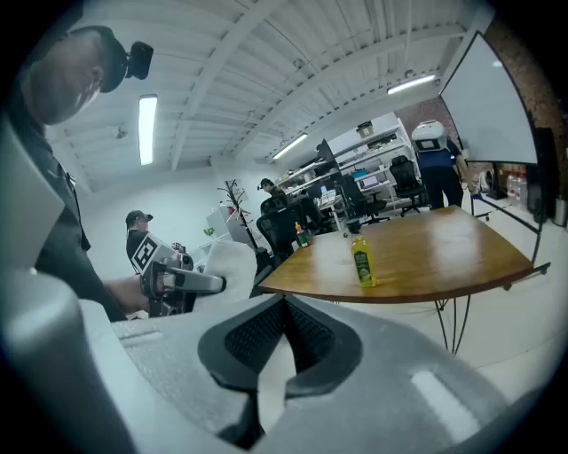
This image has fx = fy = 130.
Question: in the picture how much farther away pixel (338, 129) is than pixel (312, 215)
[meters] Roughly is fine.
Answer: Depth difference is 0.4 m.

Question: Let me know the depth of pixel (285, 113). [meters] Roughly is fine.
Answer: I'd estimate 2.5 m.

Question: Of pixel (203, 281) and pixel (281, 158), which lies nearer to the camera?
Answer: I'd say pixel (203, 281).

Question: Depth to pixel (230, 254), please. [meters] Roughly is fine.
Answer: It's about 0.2 m away.

Question: Pixel (303, 155) is how far from the camera (meters)? Roughly is fine.
Answer: Estimated at 4.2 m.

Question: Pixel (312, 215) from pixel (285, 113), distance (meters)? Roughly is fine.
Answer: Estimated: 2.4 m.

Question: Distance from pixel (203, 281) to pixel (303, 155) (meters)? Roughly is fine.
Answer: Straight line: 4.8 m.

